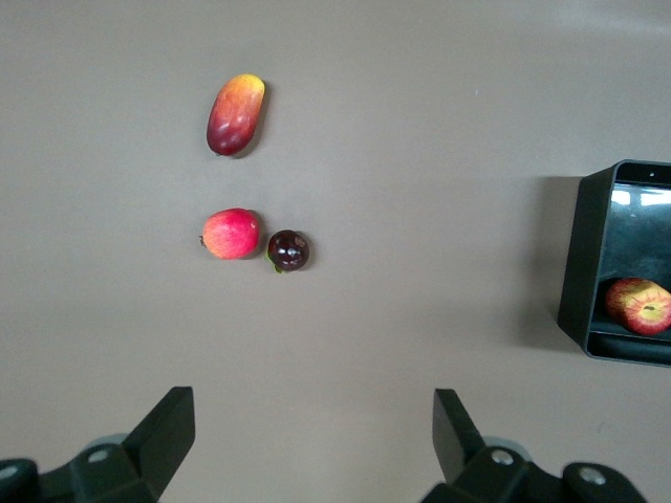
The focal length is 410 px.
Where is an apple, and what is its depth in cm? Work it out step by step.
Location: (641, 306)
Opposite edges: (637, 278), (637, 333)
Apparent span = 333 - 278 = 55 px
Physical span ≈ 7.3 cm
Distance = focal length × physical span / apparent span = 410 × 7.3 / 55 = 54.4 cm
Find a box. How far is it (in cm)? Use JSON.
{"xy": [589, 261], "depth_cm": 51.1}
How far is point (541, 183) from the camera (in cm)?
57.9
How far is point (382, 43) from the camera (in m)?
0.583
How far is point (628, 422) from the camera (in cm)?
60.2
